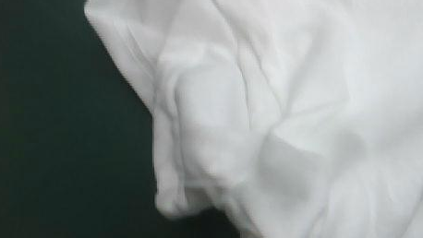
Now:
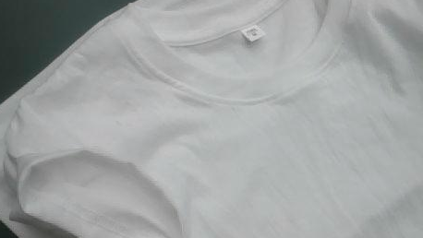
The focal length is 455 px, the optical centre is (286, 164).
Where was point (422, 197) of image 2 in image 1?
out of view
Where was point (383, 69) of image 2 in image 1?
out of view
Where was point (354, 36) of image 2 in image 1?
out of view
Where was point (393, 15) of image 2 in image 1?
out of view
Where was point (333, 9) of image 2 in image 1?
out of view
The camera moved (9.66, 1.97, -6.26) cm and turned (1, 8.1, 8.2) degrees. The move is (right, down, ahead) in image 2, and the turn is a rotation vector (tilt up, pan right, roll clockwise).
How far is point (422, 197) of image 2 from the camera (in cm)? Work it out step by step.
Match in image 1: out of view, so can't triangulate
Depth ≈ 37.2 cm
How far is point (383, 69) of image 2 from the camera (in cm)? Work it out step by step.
Match in image 1: out of view, so can't triangulate
Depth ≈ 38.6 cm
